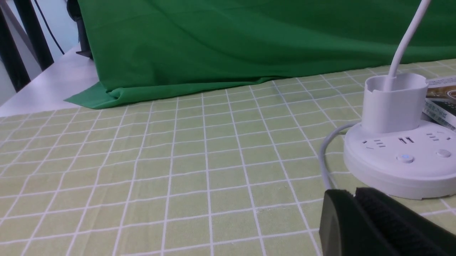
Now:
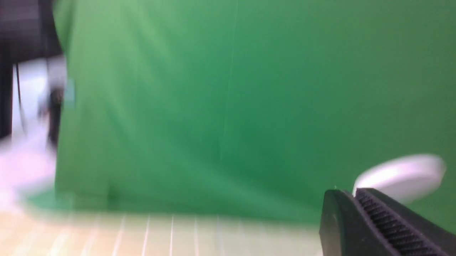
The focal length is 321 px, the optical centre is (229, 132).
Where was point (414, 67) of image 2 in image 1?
out of view
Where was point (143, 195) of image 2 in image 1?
[188, 68]
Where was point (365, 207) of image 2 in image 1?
on the gripper
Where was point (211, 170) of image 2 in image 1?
[251, 21]
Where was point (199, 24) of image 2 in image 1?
out of view
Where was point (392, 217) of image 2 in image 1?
on the gripper
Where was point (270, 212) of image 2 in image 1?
[328, 51]
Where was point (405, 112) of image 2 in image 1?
out of view
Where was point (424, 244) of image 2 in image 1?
on the gripper
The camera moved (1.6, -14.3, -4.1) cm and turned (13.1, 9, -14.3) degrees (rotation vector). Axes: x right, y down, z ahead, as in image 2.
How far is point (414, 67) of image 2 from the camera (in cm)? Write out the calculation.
In image 1: out of view, so can't triangulate
Depth by eye ≈ 64.3 cm
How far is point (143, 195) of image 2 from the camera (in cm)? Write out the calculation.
In image 1: (188, 68)
Lens distortion: small
Without the rotation = (188, 68) rotated by (-13.1, -9, 14.3) degrees = (145, 126)
Parallax in y = 126 - 195 = -69 px
Pixels from centre = 126 - 132 = -6 px
Depth = (focal length * move down - pixels from centre * move ahead) / parallax = (321 * (-14.3) - (-6) * (-4.1)) / (-69) = (-4590.3 - 24.6) / (-69) = -4614.9 / (-69) = 66.9 cm
